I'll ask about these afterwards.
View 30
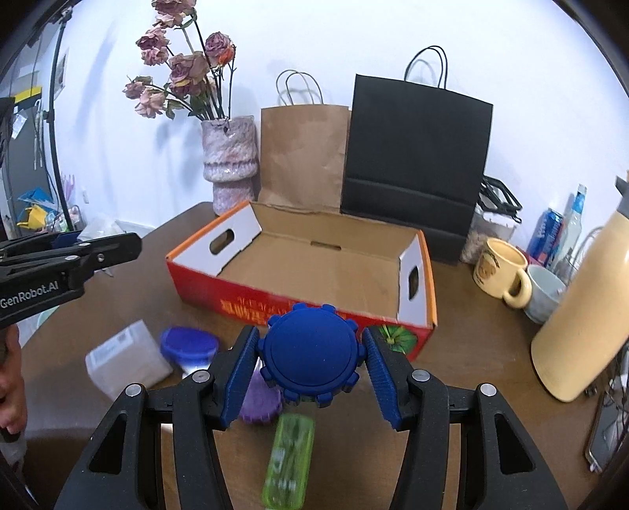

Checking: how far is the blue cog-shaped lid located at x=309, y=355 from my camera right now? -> 0.102 m
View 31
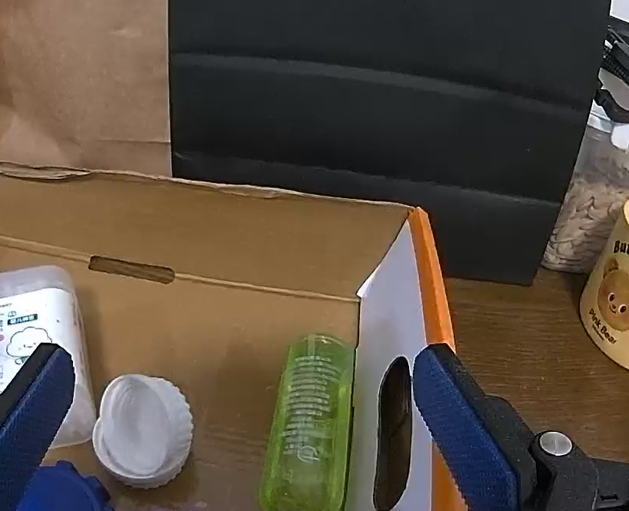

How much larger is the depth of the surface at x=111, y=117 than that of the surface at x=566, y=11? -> 0.098 m
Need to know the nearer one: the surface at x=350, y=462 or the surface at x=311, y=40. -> The surface at x=350, y=462
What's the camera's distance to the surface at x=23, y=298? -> 0.186 m
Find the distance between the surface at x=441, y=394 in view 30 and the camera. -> 0.061 m
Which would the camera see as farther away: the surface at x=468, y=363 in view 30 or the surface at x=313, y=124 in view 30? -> The surface at x=313, y=124 in view 30
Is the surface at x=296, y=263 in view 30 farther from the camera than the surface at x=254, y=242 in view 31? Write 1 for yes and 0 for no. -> 1
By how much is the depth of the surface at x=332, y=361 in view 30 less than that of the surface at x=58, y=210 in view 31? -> 0.158 m
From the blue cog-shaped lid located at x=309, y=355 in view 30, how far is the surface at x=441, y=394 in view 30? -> 0.059 m
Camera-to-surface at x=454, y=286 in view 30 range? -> 0.364 m
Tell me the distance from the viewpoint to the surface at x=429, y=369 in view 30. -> 0.234 m
